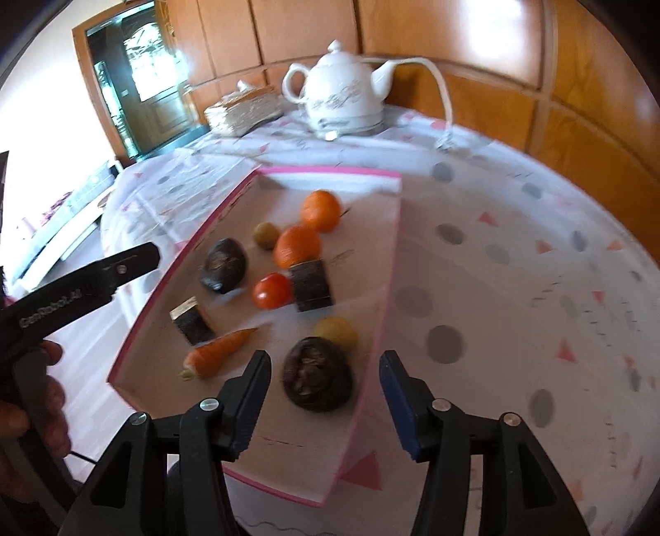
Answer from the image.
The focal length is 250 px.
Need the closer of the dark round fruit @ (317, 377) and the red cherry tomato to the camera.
The dark round fruit.

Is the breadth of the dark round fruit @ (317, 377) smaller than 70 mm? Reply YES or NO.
YES.

